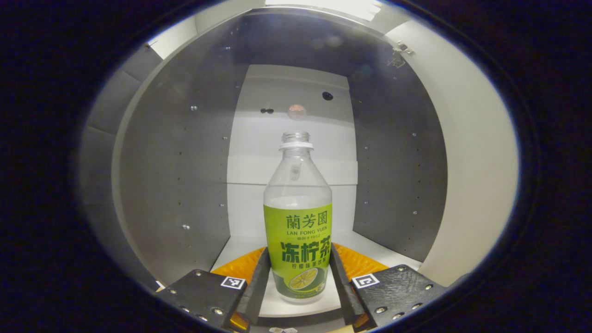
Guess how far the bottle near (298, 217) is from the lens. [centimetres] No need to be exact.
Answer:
approximately 10 cm
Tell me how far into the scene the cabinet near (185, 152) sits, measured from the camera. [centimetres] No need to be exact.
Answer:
approximately 14 cm
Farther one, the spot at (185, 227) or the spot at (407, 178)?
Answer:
the spot at (407, 178)
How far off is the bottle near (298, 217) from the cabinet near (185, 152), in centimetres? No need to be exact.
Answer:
approximately 15 cm
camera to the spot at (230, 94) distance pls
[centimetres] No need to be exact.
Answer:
approximately 27 cm
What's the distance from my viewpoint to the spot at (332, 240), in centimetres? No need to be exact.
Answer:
approximately 33 cm
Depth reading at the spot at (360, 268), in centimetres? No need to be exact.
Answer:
approximately 8 cm
